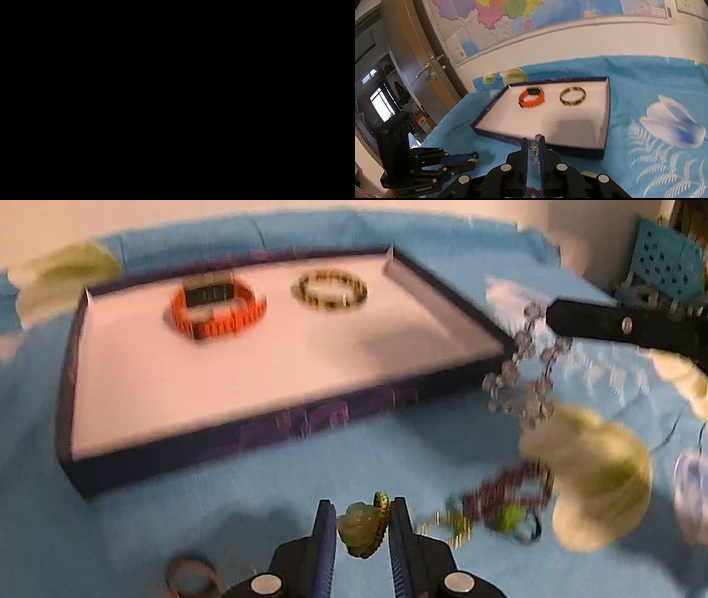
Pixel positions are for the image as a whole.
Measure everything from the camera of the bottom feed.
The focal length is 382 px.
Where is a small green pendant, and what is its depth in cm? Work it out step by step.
Pixel: (364, 534)
Endpoints: (357, 502), (378, 548)
Apparent span = √((378 - 357)² + (548 - 502)²) = 51 px
Physical span ≈ 1.7 cm
Distance from the camera = focal length × physical span / apparent span = 382 × 1.7 / 51 = 12.7 cm
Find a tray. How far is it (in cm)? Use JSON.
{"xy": [289, 411], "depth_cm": 18.3}
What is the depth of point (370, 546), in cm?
12.1
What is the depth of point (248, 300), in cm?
28.2
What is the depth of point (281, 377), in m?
0.237
